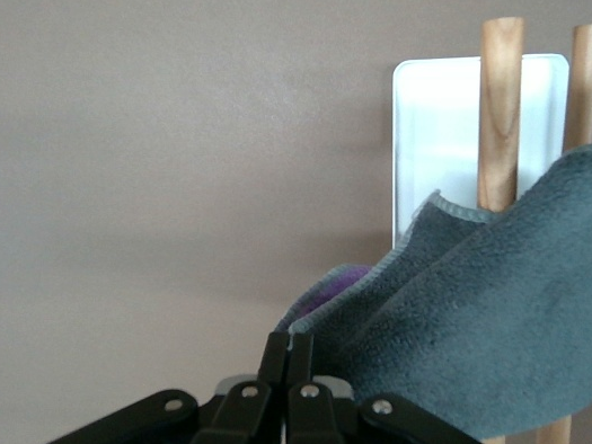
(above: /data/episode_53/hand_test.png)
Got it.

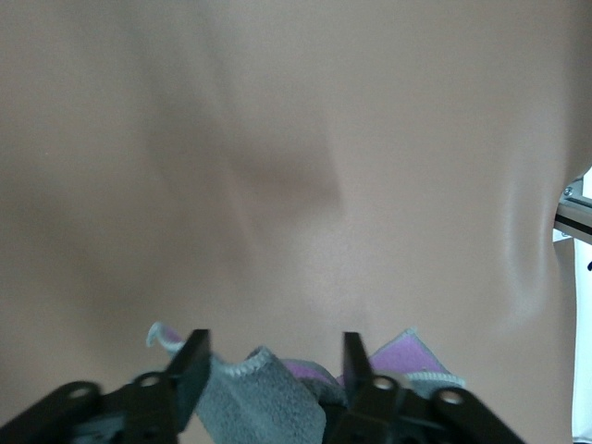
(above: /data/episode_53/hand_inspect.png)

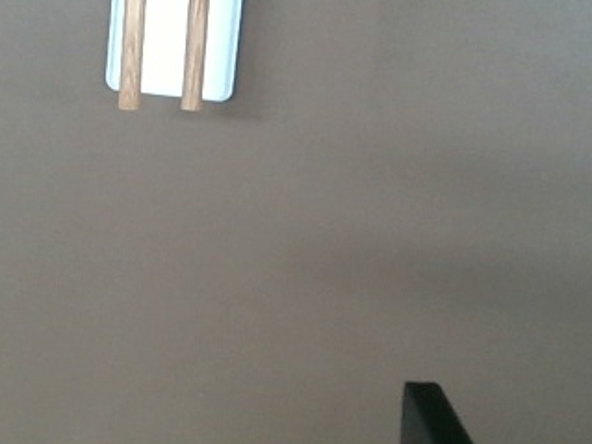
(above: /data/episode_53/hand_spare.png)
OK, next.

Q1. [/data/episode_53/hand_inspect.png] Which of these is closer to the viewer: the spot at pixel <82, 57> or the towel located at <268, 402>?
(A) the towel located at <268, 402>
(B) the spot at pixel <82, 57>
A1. A

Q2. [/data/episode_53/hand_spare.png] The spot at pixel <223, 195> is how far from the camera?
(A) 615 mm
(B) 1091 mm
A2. A

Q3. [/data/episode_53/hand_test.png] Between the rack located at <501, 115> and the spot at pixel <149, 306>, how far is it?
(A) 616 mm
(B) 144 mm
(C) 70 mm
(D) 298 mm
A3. D

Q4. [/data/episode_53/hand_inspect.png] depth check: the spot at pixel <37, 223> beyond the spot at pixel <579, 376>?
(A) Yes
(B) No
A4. B

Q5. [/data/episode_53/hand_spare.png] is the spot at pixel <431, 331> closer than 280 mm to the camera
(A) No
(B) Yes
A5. A

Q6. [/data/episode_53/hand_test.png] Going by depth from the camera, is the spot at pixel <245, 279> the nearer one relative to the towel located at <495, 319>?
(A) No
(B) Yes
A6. A

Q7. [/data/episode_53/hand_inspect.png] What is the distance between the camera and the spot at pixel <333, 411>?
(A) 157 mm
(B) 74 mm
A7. A

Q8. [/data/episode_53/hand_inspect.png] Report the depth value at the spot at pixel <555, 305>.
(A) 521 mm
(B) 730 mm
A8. A

